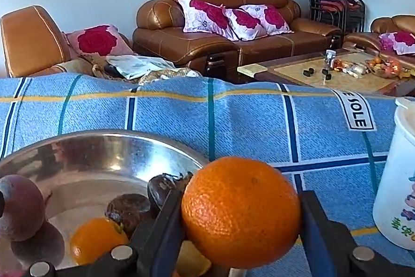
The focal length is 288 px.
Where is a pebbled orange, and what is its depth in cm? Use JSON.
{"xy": [242, 213], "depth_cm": 9.6}
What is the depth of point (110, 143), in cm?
24.7
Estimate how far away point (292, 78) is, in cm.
148.2
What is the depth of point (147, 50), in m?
2.22
